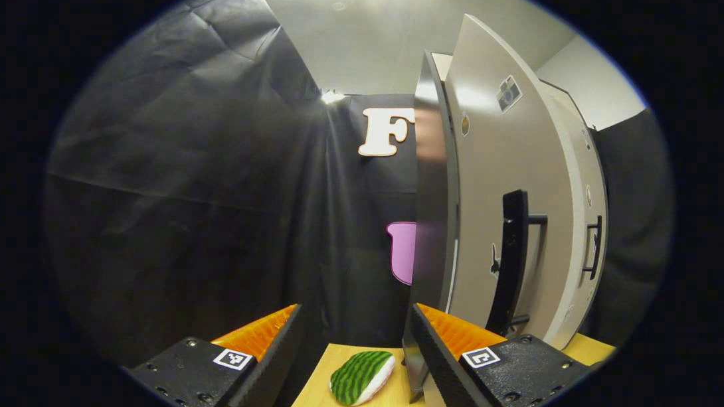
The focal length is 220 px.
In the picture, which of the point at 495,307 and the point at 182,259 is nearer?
the point at 495,307

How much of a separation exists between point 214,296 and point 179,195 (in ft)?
0.71

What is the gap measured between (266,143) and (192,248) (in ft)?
1.13

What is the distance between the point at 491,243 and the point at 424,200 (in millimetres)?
331

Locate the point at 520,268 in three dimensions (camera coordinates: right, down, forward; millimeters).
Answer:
(106, 47, 105)

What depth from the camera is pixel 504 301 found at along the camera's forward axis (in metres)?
0.11

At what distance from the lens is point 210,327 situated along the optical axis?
0.25m

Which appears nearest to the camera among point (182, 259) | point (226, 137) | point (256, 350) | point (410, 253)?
point (256, 350)

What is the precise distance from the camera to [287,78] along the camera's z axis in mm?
546

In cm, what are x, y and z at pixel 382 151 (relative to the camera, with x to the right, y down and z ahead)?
(8.9, -26.1, 90.2)

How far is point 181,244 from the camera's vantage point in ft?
0.73

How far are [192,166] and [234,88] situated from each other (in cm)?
21.4

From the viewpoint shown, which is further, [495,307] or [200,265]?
[200,265]

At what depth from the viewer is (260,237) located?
0.48 m

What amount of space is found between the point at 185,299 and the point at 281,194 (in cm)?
42.8

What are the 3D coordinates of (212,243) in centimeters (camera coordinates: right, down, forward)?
(-26.2, 7.7, 29.8)

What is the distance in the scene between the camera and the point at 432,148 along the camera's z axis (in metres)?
0.45

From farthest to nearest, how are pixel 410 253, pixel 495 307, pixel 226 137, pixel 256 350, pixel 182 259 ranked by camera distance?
pixel 410 253, pixel 226 137, pixel 182 259, pixel 495 307, pixel 256 350

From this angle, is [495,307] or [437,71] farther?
[437,71]

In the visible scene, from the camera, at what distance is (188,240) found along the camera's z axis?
24.1 cm

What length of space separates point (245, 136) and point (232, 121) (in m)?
0.06

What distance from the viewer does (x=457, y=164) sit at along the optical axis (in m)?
0.34

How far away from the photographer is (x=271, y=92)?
0.47 metres
